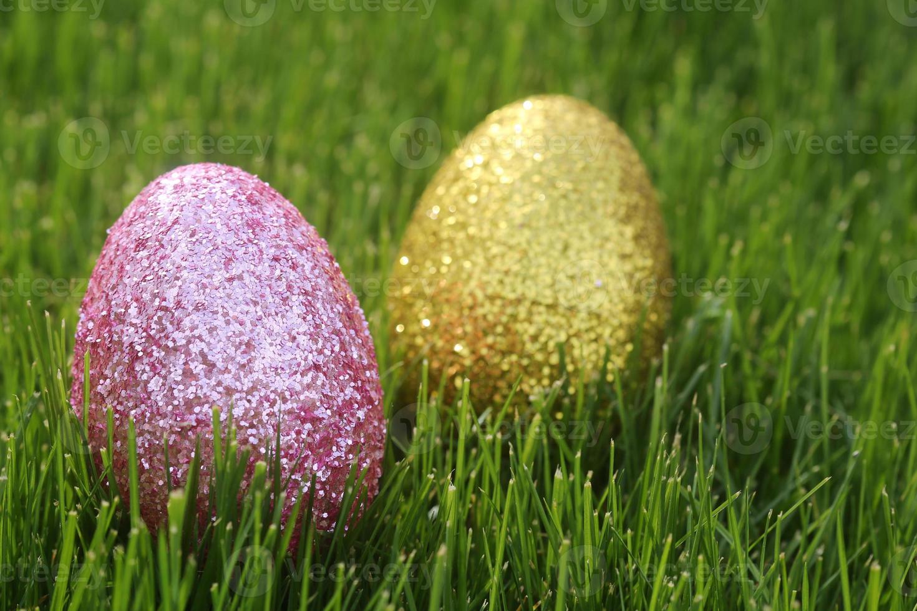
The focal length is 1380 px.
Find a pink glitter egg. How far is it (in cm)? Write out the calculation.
Location: (228, 341)
Opposite edges: (134, 201), (337, 515)
Apparent size = sqrt((337 - 134)**2 + (515 - 201)**2) = 374 px
True size ~ 5.6 cm
Depth = focal length * true size / apparent size = 1380 * 5.6 / 374 = 20.7 cm
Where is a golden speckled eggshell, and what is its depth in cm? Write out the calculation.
Location: (533, 255)
Opposite edges: (412, 392), (612, 123)
Apparent size = sqrt((612 - 412)**2 + (392 - 123)**2) = 335 px
True size ~ 5.9 cm
Depth = focal length * true size / apparent size = 1380 * 5.9 / 335 = 24.3 cm
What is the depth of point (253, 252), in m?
0.209
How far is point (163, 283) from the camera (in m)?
0.206
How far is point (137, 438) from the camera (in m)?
0.204
